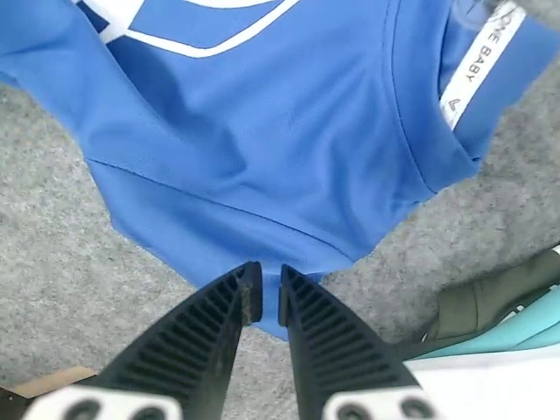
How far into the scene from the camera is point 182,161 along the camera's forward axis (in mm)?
175

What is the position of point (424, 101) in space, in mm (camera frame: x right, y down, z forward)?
(57, -45, 166)

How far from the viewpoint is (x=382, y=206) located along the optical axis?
18.6 cm

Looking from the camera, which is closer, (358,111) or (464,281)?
(358,111)

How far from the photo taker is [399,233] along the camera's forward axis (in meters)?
0.205

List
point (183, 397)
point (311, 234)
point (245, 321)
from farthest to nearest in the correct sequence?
point (311, 234)
point (245, 321)
point (183, 397)

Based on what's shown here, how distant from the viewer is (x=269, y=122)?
0.594 ft

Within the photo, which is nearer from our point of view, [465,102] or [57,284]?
[465,102]

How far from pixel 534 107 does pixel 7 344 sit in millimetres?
322

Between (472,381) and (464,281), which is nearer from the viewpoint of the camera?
(472,381)

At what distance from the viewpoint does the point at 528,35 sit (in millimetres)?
149

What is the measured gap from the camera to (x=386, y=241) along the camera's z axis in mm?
208

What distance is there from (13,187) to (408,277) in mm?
211

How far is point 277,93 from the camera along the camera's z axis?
176 mm

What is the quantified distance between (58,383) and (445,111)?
28.5 cm

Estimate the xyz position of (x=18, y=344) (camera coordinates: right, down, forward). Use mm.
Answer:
(-169, 84, 247)

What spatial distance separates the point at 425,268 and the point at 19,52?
0.213 meters

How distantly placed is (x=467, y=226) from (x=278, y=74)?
0.396ft

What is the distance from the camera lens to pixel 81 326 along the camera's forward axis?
23.9 centimetres

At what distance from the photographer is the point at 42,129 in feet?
0.609

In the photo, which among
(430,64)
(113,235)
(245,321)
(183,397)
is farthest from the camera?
(113,235)

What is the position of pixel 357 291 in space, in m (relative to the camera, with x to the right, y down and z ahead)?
(0.039, 0.046, 0.222)

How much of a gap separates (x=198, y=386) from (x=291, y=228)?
103 millimetres
